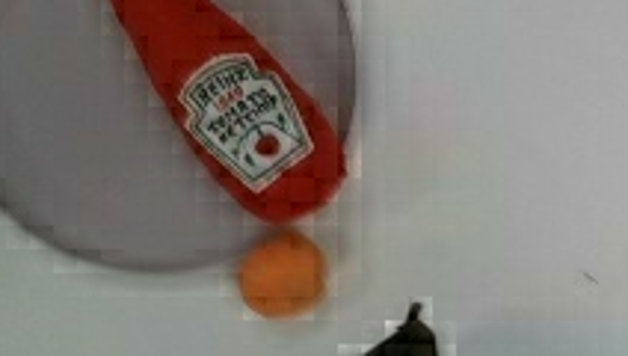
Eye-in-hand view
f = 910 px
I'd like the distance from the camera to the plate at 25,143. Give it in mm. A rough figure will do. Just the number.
536
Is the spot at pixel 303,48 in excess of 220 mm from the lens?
yes
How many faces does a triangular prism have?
Five faces
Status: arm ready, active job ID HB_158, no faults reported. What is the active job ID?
The active job ID is HB_158.
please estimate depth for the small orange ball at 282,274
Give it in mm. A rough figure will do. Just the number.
508
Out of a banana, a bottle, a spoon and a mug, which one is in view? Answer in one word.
Bottle
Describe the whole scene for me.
A red bottle with a pale label lies across a round grey plate or disc on a pale surface. A small round orange object sits near one end of it, and part of a dark object with a short stub pokes in at the bottom of the view.
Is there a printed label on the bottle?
Yes, there is.
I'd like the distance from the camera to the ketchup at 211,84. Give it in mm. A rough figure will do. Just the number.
470
